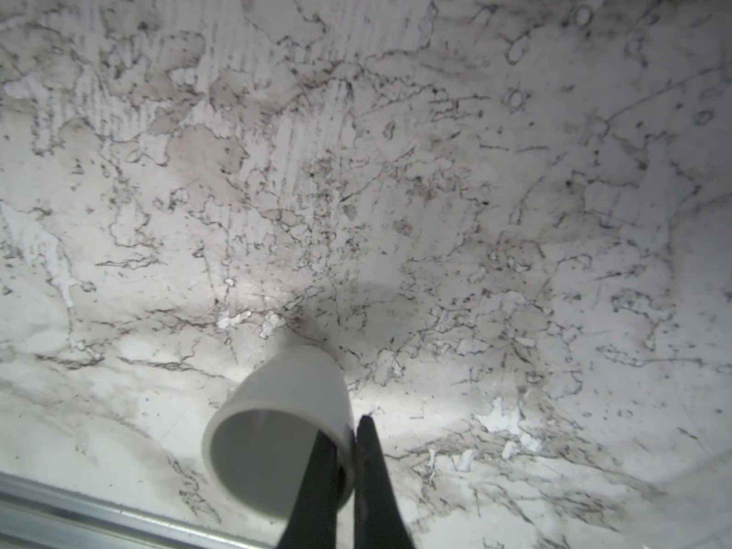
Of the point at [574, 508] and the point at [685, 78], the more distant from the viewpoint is the point at [574, 508].
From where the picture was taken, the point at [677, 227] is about 4.4 inches away.
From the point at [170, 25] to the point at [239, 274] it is 3.2 inches.
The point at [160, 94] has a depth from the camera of 3.9 inches.
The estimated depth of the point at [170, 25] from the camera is 3.7 inches.
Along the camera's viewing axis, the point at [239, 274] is 4.6 inches out.
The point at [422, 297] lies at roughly 4.7 inches from the camera.
